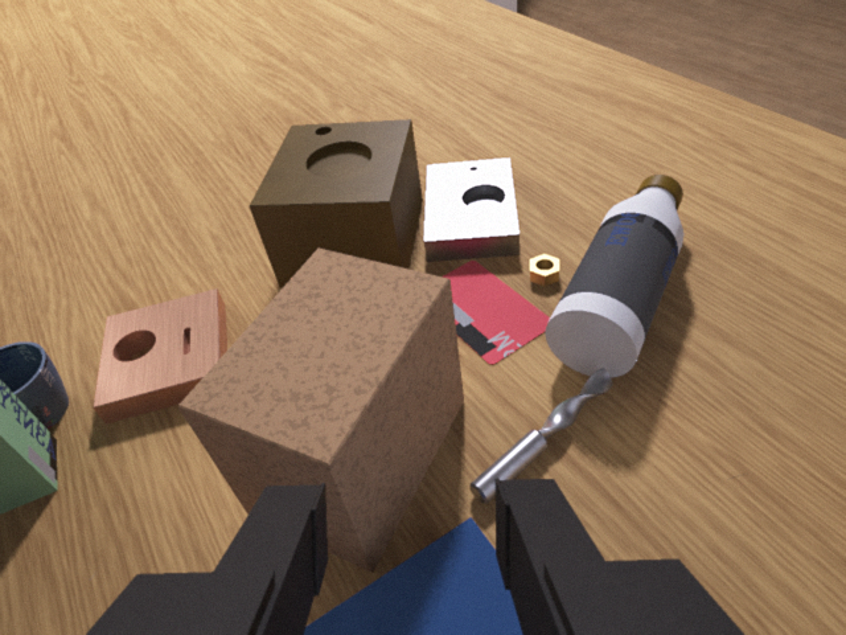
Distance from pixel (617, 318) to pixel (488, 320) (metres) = 0.097
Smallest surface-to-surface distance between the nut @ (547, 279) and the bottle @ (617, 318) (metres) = 0.019
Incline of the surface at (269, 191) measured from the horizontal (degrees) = 0
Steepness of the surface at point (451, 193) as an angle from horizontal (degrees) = 0
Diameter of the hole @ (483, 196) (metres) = 0.034
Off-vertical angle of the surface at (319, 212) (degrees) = 0
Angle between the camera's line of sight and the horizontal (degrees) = 45
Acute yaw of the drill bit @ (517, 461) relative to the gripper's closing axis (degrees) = 40
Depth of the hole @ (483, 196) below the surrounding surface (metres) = 0.010
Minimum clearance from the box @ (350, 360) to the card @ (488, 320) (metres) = 0.031
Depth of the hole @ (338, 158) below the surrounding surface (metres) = 0.006
